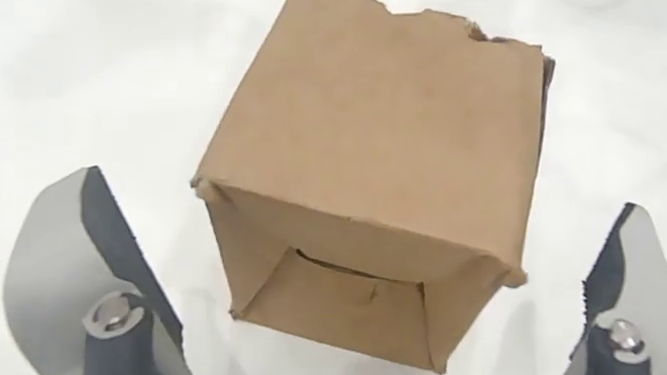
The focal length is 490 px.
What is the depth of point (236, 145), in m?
0.11
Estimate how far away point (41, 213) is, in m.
0.09
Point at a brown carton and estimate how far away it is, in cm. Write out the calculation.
Pixel: (364, 179)
Edge pixels: (214, 133), (527, 215)
Apparent size = sqrt((527 - 214)^2 + (215 - 133)^2) = 324 px
Actual size ≈ 7.1 cm
Distance = focal length * actual size / apparent size = 490 * 7.1 / 324 = 10.7 cm
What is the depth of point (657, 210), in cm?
22.3
